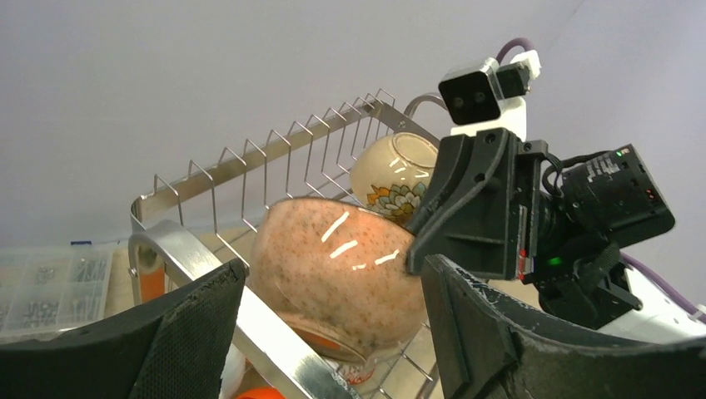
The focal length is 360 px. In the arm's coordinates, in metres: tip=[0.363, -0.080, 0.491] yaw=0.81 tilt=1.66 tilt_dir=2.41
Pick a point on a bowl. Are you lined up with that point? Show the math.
Bowl: pixel (330, 278)
Where the gripper would land if lowered straight down: (304, 334)
Offset right in the picture ≈ 0.005 m
Offset up in the picture ≈ 0.020 m
Picture right, in the arm's axes = (cos(yaw), sin(yaw)) = (cos(0.81), sin(0.81)) = (0.689, 0.724)
Picture up, in the arm's axes = (-sin(yaw), cos(yaw)) = (-0.724, 0.689)
Move = offset right × picture right + offset up × picture up = 0.005 × (0.689, 0.724) + 0.020 × (-0.724, 0.689) = (-0.011, 0.017) m
New position = tip + move = (0.363, -0.080) + (-0.011, 0.017) = (0.352, -0.063) m
Distance to move = √((-0.011)² + 0.017²) = 0.02025 m
Lined up (within 0.02 m)? 0.02025 ≥ 0.02, so no
